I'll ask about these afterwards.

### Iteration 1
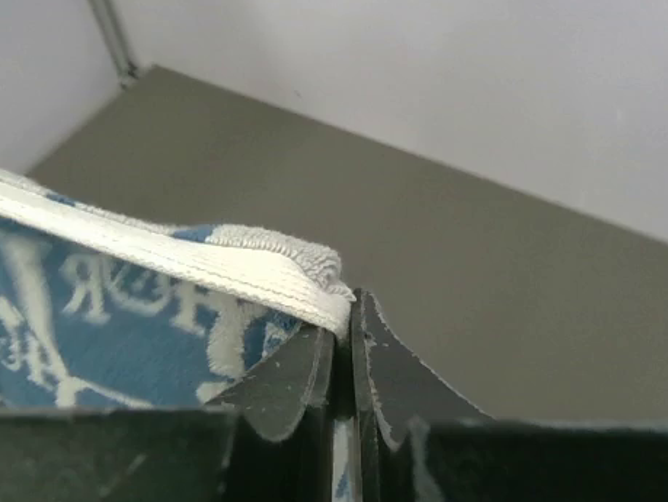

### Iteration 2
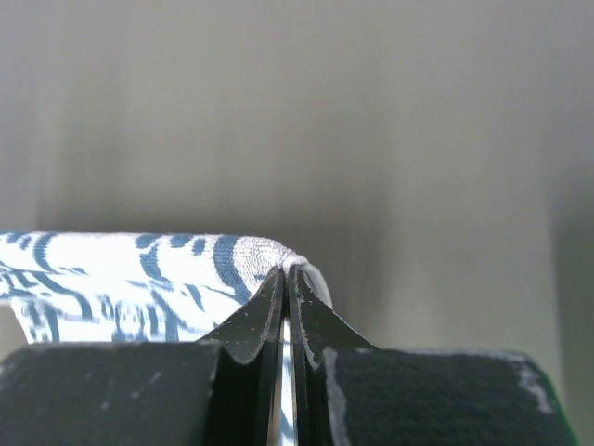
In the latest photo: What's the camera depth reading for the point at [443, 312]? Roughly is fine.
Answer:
0.19 m
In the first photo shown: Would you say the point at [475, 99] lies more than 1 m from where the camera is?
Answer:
No
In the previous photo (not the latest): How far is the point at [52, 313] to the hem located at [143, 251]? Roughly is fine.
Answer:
0.09 m
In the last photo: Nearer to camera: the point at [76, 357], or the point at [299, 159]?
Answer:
The point at [76, 357]
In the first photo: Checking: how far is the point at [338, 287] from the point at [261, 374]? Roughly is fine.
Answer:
0.05 m
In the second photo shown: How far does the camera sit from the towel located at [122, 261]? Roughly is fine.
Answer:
0.20 m
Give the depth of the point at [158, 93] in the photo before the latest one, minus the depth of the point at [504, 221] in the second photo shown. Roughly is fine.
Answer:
0.73 m
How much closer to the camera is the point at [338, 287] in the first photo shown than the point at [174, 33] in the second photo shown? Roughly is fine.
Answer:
0.15 m
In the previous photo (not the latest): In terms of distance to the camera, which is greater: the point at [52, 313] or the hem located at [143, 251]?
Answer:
The point at [52, 313]
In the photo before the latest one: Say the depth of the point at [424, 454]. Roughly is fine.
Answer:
0.03 m
